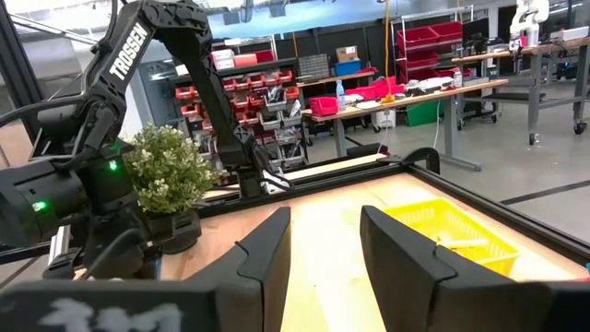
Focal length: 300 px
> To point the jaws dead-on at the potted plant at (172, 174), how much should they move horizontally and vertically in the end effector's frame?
Left by 20.7 cm, down by 12.0 cm
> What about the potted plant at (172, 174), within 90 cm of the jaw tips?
Yes
